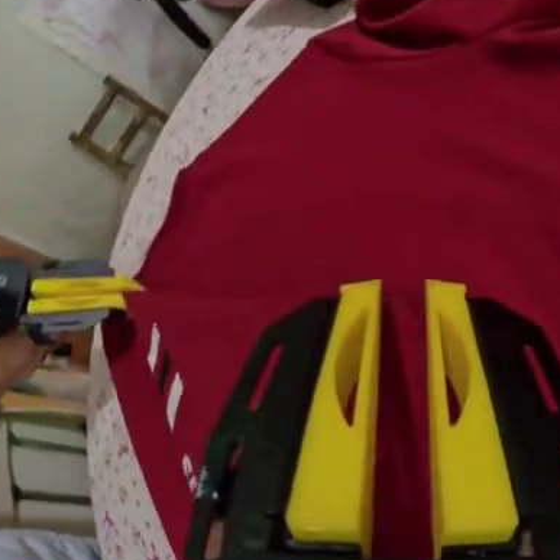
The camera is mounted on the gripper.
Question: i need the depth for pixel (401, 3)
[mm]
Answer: 266 mm from the camera.

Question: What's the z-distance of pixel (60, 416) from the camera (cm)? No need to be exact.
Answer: Somewhere near 83 cm.

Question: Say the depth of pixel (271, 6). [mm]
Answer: 566 mm from the camera.

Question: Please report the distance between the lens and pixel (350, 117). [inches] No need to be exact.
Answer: Close to 11 in.

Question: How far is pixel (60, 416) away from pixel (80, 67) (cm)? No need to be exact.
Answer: Just about 141 cm.

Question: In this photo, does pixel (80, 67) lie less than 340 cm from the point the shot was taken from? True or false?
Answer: true

